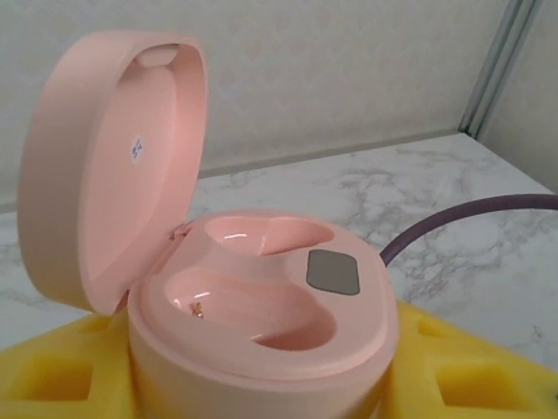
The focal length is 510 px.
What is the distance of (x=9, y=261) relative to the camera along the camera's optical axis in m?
0.485

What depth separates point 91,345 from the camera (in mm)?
72

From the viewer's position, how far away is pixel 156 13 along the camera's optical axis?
519 mm

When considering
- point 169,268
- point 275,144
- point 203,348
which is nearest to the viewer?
point 203,348

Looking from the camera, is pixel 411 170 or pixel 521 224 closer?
pixel 521 224

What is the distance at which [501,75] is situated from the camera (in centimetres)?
87.9

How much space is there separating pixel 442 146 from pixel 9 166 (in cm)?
64.1

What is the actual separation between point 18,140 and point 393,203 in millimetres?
462

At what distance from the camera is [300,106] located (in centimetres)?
71.2

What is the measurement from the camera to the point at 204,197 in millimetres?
620

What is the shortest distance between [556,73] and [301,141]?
426mm

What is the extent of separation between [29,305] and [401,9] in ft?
1.937

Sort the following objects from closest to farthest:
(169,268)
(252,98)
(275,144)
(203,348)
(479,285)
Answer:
(203,348) < (169,268) < (479,285) < (252,98) < (275,144)

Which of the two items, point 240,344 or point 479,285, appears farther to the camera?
point 479,285

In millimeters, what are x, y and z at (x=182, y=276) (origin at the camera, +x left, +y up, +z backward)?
(15, -11, -81)

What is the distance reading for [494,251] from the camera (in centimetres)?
63.6

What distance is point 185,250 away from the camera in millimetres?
89

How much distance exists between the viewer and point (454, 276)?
58.4 cm

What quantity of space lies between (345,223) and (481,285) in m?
0.167

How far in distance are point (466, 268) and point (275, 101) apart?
31.9 cm

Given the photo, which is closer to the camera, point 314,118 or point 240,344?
point 240,344

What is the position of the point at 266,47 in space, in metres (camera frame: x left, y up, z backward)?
(0.016, 0.201, -0.619)

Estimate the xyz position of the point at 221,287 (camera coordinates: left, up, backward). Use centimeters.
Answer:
(0.9, -1.2, -8.2)
